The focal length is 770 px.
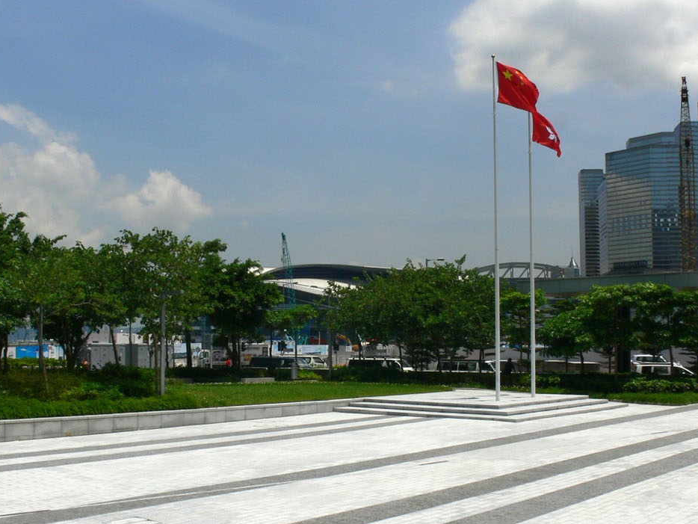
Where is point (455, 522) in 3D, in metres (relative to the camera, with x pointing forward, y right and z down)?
(9.72, 1.36, 3.32)

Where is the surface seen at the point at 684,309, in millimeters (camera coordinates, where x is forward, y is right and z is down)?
(32605, 14380, 2064)

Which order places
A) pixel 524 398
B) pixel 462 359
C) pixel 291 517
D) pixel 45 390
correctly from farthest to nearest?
pixel 462 359 > pixel 524 398 > pixel 45 390 > pixel 291 517

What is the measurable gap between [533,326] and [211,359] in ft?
168

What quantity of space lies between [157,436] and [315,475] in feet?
24.3

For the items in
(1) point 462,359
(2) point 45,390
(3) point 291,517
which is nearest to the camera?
(3) point 291,517

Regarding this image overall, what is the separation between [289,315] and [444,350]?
12.2 meters

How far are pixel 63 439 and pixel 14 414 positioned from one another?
156cm

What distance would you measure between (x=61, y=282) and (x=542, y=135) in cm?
1578

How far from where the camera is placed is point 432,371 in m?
42.7

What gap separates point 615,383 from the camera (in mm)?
33967

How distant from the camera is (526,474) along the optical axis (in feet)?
43.5

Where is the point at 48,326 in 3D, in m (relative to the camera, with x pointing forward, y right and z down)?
(33.78, -13.09, 2.83)

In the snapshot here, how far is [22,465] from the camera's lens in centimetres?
1431

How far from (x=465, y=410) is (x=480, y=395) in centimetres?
566

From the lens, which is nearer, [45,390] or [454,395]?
[45,390]

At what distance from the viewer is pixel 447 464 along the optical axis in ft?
47.2

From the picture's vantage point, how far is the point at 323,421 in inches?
887

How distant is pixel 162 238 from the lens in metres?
25.0

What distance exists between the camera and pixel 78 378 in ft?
83.6

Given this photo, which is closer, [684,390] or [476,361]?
[684,390]

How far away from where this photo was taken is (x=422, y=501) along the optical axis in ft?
35.9

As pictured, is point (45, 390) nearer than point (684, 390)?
Yes
